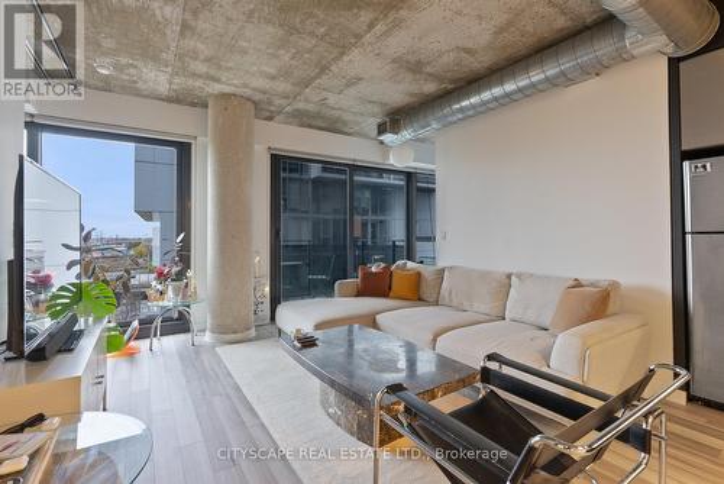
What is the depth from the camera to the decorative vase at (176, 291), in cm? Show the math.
Edge pixels: (176, 281), (176, 302)
Actual size across the view ≈ 22.6 cm
Apparent size = 302 - 281 = 21 px
Focal length ≈ 350 px
Depth = focal length * actual size / apparent size = 350 * 22.6 / 21 = 376.7 cm
